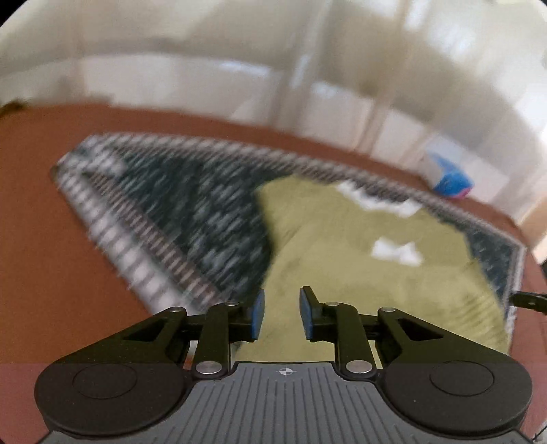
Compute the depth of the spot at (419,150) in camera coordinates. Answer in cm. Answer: Around 51.5 cm.
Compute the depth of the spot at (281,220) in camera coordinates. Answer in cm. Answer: Around 28.1 cm.
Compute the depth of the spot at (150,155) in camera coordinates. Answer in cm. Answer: Around 31.3 cm.
